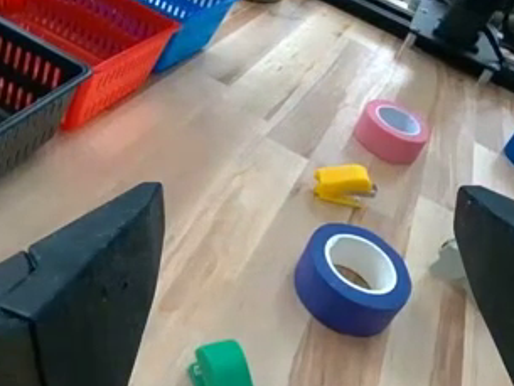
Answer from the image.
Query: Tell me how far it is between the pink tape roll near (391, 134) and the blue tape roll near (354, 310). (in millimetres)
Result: 200 millimeters.
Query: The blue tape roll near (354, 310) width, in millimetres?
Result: 58 millimeters.
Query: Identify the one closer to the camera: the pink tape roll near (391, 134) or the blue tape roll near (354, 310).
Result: The blue tape roll.
